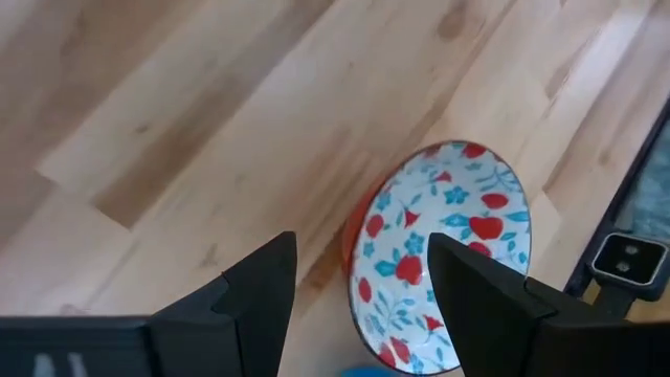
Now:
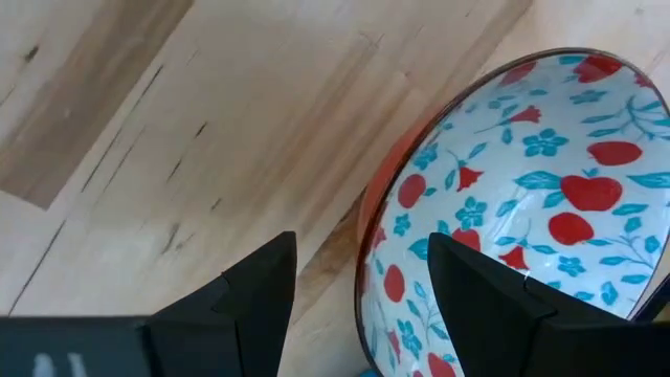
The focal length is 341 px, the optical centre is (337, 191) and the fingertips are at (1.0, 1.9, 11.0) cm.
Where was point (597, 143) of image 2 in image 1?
[485, 195]
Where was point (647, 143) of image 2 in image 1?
[509, 194]
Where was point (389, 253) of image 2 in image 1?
[361, 269]
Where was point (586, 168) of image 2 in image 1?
[482, 211]
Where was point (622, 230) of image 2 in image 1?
[506, 250]
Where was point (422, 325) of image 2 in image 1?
[384, 319]
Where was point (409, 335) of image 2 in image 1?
[377, 324]
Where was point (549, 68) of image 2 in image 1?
[448, 150]
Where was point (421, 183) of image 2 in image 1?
[380, 221]
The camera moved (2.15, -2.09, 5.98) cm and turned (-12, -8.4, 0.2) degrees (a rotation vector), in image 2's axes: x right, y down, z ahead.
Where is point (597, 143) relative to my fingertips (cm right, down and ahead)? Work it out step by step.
Same point in image 1: (485, 195)
Lens distortion: small
Corrected for the turn = (485, 195) rotated by (12, 8.4, -0.2) degrees = (553, 119)
Parallax in x = 553 - 597 = -44 px
Pixels from centre = 553 - 337 = 216 px
Depth = (focal length * move right - pixels from centre * move ahead) / parallax = (341 * 2.15 - 216 * 5.98) / (-44) = (733.15 - 1291.68) / (-44) = -558.53 / (-44) = 12.7 cm
Right of the camera = (x - centre x) * depth / focal length = (597 - 337) * 12.7 / 341 = 9.7 cm
Down from the camera = (y - centre y) * depth / focal length = (143 - 191) * 12.7 / 341 = -1.8 cm
Offset = (right, down, depth) - fingertips = (9.7, -1.8, 12.7) - (1.0, 1.9, 11.0) = (8.7, -3.7, 1.7) cm
Would closing now pinch that exact spot? no
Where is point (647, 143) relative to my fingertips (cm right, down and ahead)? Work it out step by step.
Same point in image 1: (509, 194)
Lens distortion: small
Corrected for the turn = (509, 194) rotated by (12, 8.4, -0.2) degrees = (582, 118)
Parallax in x = 582 - 647 = -65 px
Pixels from centre = 582 - 337 = 245 px
Depth = (focal length * move right - pixels from centre * move ahead) / parallax = (341 * 2.15 - 245 * 5.98) / (-65) = (733.15 - 1465.1) / (-65) = -731.95 / (-65) = 11.3 cm
Right of the camera = (x - centre x) * depth / focal length = (647 - 337) * 11.3 / 341 = 10.3 cm
Down from the camera = (y - centre y) * depth / focal length = (143 - 191) * 11.3 / 341 = -1.6 cm
Offset = (right, down, depth) - fingertips = (10.3, -1.6, 11.3) - (1.0, 1.9, 11.0) = (9.3, -3.5, 0.3) cm
Would closing now pinch that exact spot? no
